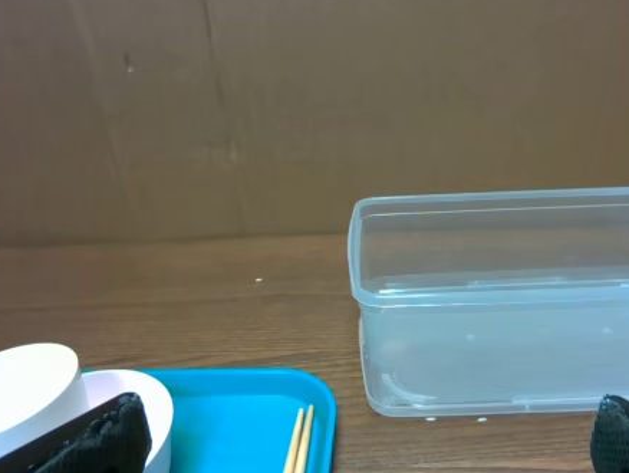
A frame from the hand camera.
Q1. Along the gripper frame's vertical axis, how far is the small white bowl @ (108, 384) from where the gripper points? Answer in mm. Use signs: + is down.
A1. 137

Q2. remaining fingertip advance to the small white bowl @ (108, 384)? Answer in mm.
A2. 166

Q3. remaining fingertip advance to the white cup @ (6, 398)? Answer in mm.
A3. 114

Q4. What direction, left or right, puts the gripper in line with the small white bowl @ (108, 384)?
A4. left

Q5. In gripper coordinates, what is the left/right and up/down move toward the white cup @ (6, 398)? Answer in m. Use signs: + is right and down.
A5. (-0.190, 0.101)

